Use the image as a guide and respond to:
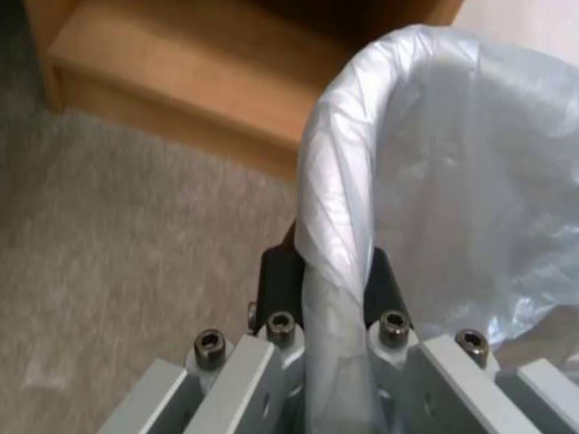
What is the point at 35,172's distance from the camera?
385 millimetres

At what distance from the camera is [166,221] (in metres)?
0.405

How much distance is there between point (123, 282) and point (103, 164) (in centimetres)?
11.7

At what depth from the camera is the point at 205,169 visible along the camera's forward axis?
0.449m

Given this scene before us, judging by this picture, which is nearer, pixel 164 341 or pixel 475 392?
pixel 475 392

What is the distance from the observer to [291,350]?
0.097 m

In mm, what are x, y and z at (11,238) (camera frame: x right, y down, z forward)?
(-279, 16, 349)

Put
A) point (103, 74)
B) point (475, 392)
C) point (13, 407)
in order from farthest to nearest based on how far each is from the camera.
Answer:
point (103, 74)
point (13, 407)
point (475, 392)

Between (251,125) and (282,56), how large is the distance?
115mm

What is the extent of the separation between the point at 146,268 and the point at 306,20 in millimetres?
357

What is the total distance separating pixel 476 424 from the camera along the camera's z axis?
0.067 metres

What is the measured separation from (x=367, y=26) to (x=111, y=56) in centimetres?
35.5

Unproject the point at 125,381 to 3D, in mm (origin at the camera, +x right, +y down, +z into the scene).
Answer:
(-154, 116, 328)

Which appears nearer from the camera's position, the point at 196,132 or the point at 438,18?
the point at 438,18

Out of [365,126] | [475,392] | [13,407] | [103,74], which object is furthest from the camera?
[103,74]

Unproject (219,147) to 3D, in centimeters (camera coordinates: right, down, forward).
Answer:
(-8.6, -6.5, 44.3)

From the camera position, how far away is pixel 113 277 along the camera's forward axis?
1.191 feet

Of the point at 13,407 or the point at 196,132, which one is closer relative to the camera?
the point at 13,407

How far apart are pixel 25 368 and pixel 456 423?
0.365m

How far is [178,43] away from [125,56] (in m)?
0.065

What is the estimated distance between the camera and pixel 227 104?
0.418 metres

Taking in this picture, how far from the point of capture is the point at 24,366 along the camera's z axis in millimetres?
308

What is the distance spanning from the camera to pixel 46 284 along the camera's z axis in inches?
13.44
